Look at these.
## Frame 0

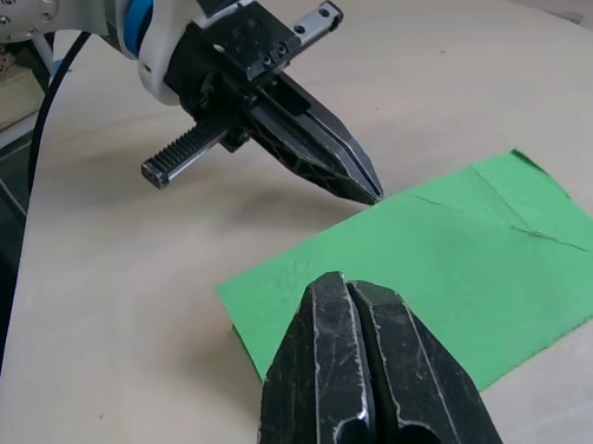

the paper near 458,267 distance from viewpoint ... 15.9 centimeters.
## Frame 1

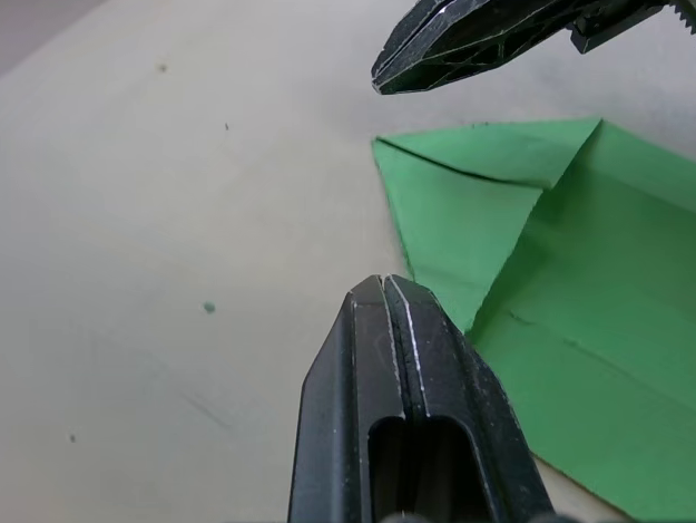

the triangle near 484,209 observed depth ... 15.4 centimeters.
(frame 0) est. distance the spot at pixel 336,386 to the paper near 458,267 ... 11.2 centimeters.
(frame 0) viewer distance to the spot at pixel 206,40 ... 19.6 centimeters.
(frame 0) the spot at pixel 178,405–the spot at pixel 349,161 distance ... 12.1 centimeters.
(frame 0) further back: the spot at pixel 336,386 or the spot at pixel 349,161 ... The spot at pixel 349,161.
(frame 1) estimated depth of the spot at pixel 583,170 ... 16.2 centimeters.
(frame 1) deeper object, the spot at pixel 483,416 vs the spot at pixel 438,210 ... The spot at pixel 438,210.
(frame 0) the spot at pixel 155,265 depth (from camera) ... 20.3 centimeters.
